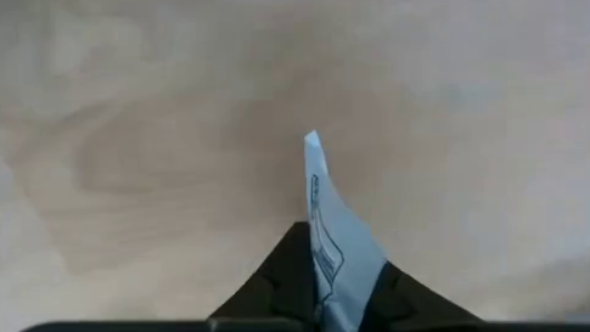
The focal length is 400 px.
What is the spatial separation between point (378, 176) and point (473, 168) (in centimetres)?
2.6

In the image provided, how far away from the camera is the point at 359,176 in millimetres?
112

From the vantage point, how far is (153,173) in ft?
0.362

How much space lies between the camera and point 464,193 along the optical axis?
0.114 metres

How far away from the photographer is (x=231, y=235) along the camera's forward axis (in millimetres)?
116

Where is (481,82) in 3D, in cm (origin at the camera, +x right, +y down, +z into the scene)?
(4.9, -2.2, 10.5)

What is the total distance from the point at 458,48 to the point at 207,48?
64 millimetres

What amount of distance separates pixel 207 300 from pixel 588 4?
0.132m

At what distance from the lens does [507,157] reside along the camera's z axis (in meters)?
0.111

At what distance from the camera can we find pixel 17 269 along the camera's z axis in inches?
4.67

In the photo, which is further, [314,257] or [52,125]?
[52,125]

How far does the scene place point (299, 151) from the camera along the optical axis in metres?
0.109

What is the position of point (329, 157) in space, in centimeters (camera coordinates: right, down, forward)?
(0.9, -0.2, 11.0)

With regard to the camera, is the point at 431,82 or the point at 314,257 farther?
the point at 431,82

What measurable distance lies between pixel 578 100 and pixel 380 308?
8.6 cm

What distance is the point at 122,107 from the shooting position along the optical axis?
10.5 centimetres
